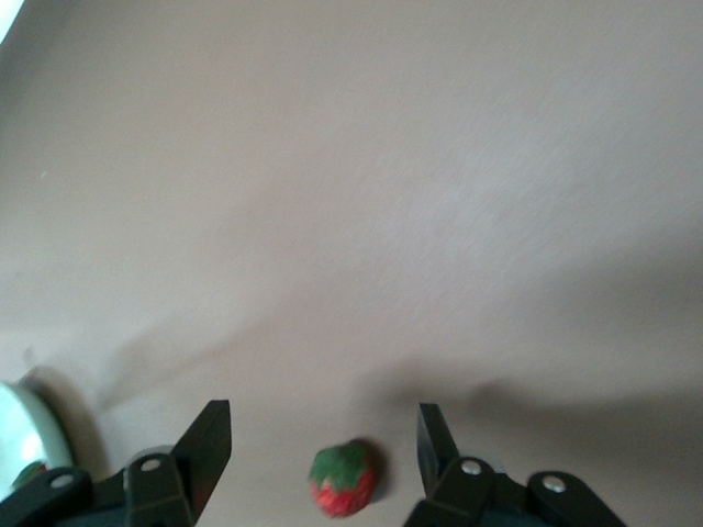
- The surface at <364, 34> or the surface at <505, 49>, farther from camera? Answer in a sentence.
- The surface at <364, 34> is more distant.
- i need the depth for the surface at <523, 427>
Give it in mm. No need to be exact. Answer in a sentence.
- That's 179 millimeters.
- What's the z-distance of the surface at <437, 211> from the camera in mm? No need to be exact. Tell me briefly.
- 192 millimeters or so.
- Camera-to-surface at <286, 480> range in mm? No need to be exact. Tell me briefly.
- Roughly 253 millimeters from the viewpoint.
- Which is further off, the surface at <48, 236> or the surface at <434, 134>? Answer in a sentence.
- The surface at <48, 236> is the more distant one.
